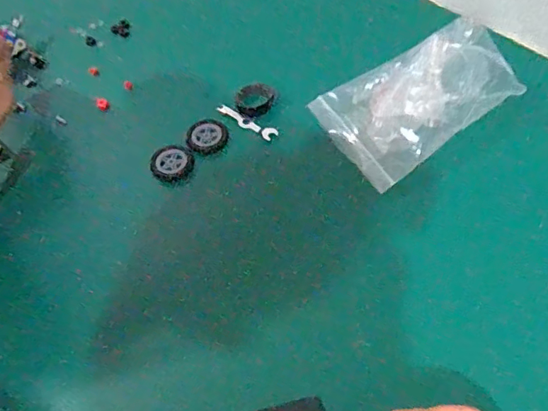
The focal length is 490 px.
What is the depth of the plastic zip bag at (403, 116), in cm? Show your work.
Edge pixels: (341, 151), (494, 42)
Physical span ≈ 16.4 cm
Span in pixels = √((494 − 341)² + (151 − 42)²) = 188 px
Distance = focal length × physical span ÷ span in pixels = 490 × 16.4 ÷ 188 = 42.7 cm
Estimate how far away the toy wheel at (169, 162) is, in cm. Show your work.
Edge pixels: (149, 163), (194, 163)
Physical span ≈ 4.0 cm
Span in pixels = 194 − 149 = 45 px
Distance = focal length × physical span ÷ span in pixels = 490 × 4.0 ÷ 45 = 43.6 cm
